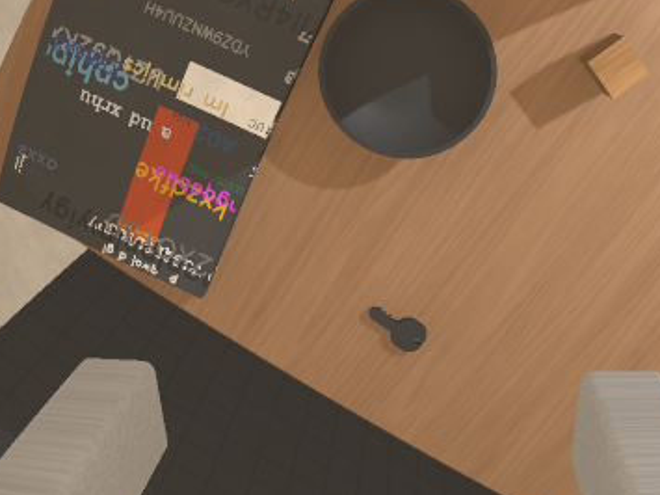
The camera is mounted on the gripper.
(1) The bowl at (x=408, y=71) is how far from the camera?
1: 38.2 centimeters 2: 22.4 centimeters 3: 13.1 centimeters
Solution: 1
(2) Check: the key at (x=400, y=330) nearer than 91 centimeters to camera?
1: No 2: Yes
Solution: 2
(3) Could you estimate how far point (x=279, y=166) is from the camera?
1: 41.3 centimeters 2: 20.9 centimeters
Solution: 1
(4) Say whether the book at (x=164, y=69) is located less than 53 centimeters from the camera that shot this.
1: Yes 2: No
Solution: 1
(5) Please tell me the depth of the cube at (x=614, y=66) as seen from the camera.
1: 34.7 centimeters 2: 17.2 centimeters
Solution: 1
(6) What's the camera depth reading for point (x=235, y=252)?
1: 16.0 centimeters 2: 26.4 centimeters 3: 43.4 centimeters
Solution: 3
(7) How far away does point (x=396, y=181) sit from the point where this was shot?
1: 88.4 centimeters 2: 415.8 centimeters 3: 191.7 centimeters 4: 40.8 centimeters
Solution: 4
